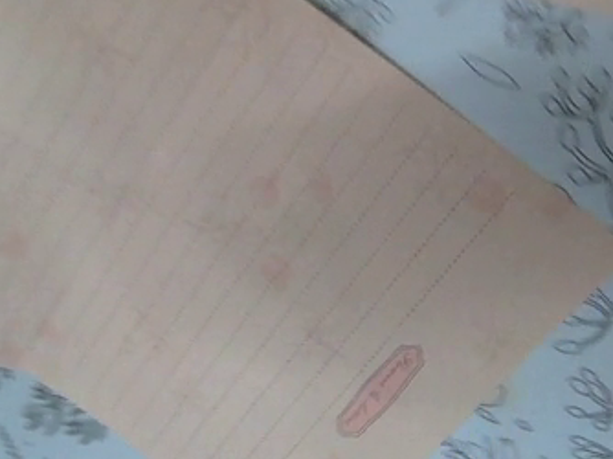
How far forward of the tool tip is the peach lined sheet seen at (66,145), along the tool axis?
0.101 m.
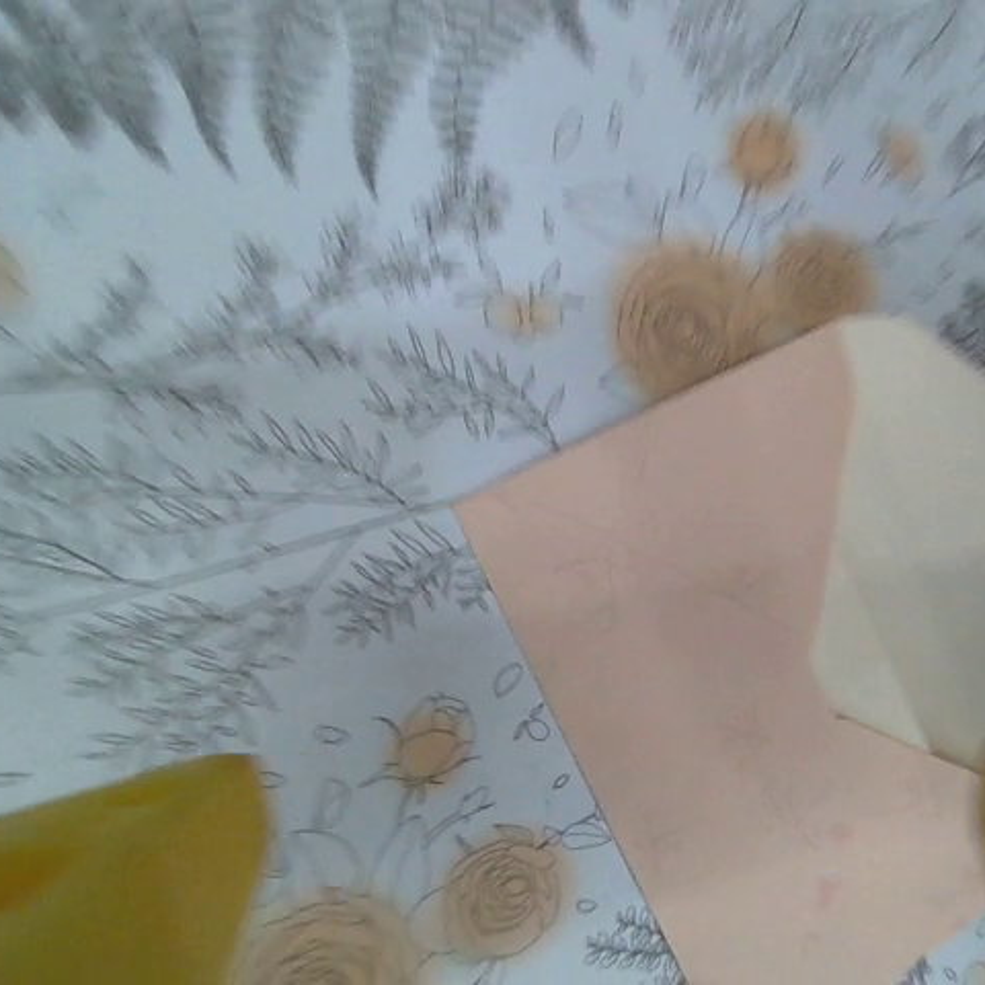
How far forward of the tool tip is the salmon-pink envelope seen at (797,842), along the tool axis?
0.073 m.
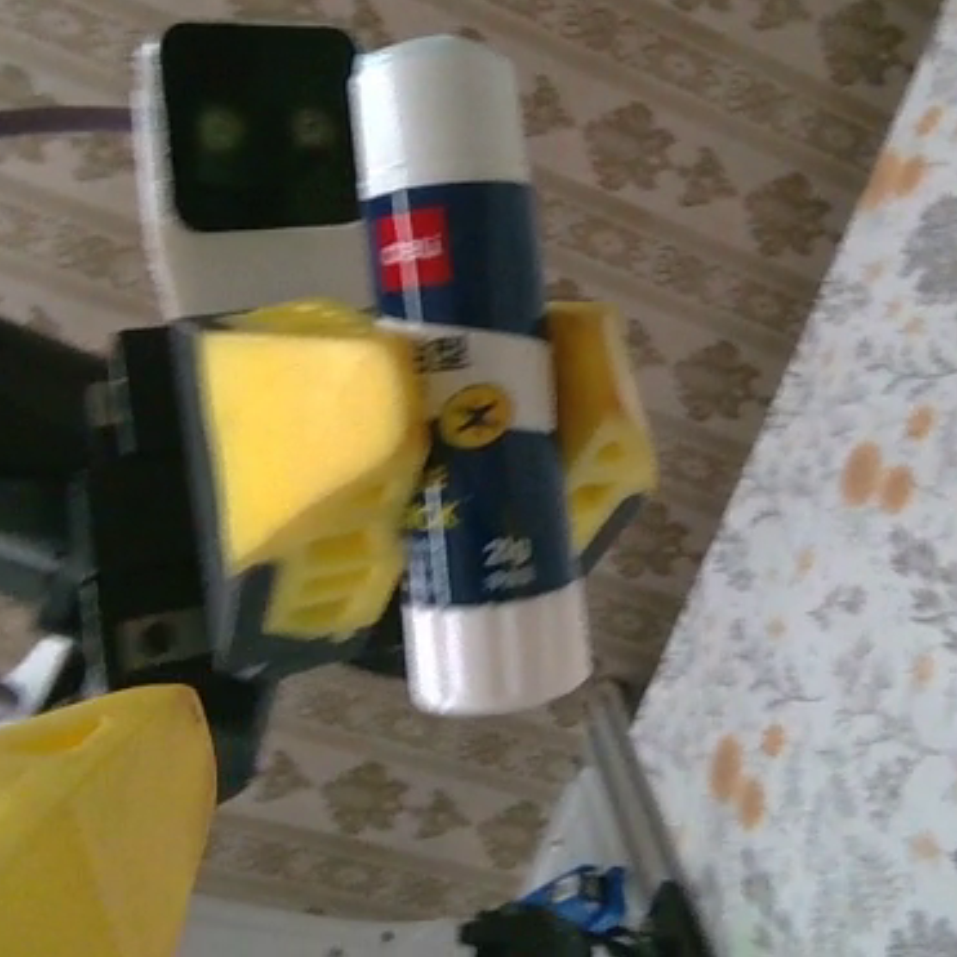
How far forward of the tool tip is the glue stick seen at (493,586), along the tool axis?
0.038 m.
